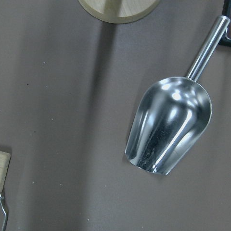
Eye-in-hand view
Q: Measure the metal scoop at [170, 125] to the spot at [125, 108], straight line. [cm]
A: Approx. 7.4 centimetres
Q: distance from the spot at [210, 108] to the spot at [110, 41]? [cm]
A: Approx. 18.0 centimetres
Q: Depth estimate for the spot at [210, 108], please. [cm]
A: Approx. 31.3 centimetres
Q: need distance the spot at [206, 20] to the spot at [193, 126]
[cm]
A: Approx. 17.5 centimetres
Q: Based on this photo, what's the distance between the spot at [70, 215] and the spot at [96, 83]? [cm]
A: Approx. 20.9 centimetres
